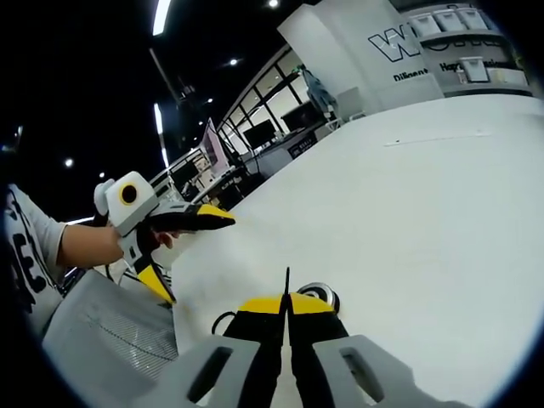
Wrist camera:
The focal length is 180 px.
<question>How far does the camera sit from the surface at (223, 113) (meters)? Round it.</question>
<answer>4.06 m</answer>
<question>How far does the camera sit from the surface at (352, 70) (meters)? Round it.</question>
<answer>1.59 m</answer>
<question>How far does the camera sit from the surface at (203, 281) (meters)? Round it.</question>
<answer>0.30 m</answer>
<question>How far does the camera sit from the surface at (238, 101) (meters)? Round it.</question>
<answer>3.68 m</answer>
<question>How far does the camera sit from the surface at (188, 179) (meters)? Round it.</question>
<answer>2.94 m</answer>
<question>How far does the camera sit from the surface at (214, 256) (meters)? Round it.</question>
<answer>0.37 m</answer>
